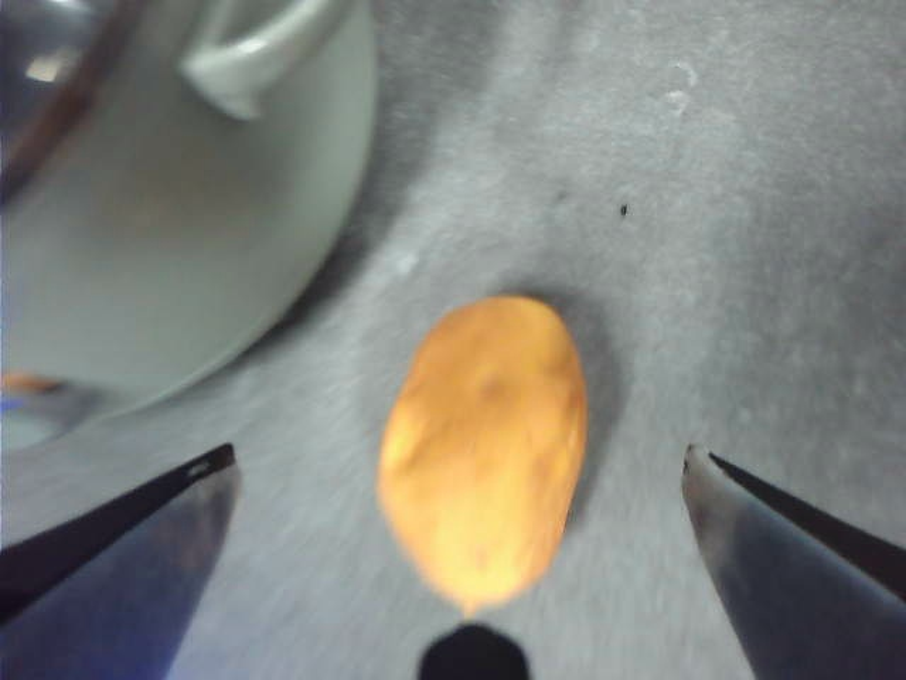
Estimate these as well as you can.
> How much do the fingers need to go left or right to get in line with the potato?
0.006 m to the right
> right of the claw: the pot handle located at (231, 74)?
No
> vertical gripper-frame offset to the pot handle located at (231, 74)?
0.076 m up
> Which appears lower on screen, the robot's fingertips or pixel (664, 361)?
The robot's fingertips
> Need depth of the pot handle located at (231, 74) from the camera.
Roughly 0.150 m
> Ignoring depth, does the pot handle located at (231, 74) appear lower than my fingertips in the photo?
No
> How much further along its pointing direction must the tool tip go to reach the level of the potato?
Roughly 0.039 m
